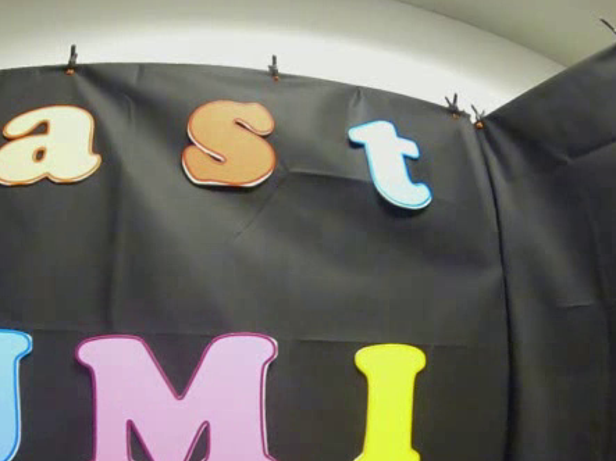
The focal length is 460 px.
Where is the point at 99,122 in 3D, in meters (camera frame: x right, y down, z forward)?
(-0.436, -0.301, 0.925)

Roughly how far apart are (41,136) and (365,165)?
732 mm

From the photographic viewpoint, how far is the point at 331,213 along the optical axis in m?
0.985

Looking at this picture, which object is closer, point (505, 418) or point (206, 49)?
point (505, 418)

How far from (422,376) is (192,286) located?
509mm

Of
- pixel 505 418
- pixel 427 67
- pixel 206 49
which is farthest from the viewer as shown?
pixel 427 67

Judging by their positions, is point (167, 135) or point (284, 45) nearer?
point (167, 135)

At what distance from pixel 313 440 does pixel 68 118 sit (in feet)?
3.087

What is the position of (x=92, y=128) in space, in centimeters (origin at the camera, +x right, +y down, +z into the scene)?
(-44.9, -28.6, 91.5)

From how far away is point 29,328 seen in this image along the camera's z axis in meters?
0.694

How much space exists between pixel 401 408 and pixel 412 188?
1.905 ft

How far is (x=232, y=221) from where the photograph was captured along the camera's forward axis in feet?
2.975

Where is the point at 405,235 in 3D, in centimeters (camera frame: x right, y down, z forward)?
(22.0, 0.4, 102.4)

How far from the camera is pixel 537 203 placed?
1132 mm

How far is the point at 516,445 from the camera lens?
2.888 feet

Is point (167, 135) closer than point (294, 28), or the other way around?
point (167, 135)

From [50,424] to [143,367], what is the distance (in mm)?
210

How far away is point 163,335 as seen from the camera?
76.0cm

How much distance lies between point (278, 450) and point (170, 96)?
0.907m

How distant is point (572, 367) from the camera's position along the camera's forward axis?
0.898m

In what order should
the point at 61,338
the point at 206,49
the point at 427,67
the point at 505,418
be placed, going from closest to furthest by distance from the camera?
the point at 61,338, the point at 505,418, the point at 206,49, the point at 427,67

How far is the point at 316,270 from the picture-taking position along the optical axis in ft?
2.991

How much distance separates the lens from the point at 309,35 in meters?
1.317
